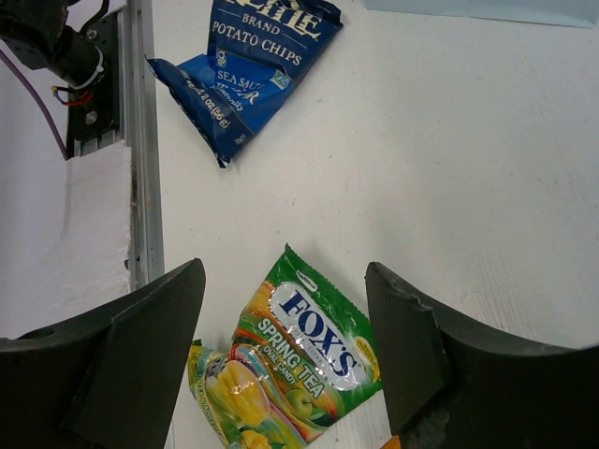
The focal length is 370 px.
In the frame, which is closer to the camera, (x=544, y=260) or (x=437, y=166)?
(x=544, y=260)

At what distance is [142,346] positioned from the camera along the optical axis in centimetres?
9.2

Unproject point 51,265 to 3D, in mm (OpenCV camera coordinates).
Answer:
(-312, 44, 454)

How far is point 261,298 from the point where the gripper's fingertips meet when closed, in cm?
16.3

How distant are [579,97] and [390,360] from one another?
1.017 ft

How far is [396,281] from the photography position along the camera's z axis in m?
0.119

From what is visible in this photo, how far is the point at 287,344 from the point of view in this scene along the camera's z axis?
28.5 cm

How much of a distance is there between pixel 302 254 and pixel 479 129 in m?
0.191

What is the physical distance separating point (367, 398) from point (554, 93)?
11.58 inches

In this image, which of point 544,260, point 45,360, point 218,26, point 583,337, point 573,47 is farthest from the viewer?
point 218,26

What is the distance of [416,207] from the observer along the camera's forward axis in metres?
0.318

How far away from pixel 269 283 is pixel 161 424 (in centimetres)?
20.6

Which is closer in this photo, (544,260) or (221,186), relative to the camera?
(544,260)

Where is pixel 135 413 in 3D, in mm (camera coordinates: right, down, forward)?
(-40, 45, 89)

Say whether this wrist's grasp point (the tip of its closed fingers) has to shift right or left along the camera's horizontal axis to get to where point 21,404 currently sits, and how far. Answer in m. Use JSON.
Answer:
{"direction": "left", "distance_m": 0.037}

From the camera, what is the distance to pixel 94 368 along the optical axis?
0.232 feet

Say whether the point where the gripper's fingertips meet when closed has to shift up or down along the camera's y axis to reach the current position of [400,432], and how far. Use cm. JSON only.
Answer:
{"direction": "down", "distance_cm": 4.0}

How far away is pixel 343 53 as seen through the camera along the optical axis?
0.386 m

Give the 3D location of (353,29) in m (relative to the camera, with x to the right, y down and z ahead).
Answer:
(0.057, -0.215, 0.391)

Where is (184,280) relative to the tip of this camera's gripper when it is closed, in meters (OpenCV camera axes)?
(-0.033, 0.001, -0.024)

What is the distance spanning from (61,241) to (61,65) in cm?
22.5

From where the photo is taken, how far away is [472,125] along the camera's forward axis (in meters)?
0.320

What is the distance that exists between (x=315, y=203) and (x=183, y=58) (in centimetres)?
28.2

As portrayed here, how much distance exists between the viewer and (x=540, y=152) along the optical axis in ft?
0.968

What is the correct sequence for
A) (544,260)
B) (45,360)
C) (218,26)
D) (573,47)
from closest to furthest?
1. (45,360)
2. (544,260)
3. (573,47)
4. (218,26)

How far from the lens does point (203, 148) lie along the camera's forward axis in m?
0.417

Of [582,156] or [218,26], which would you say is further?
[218,26]
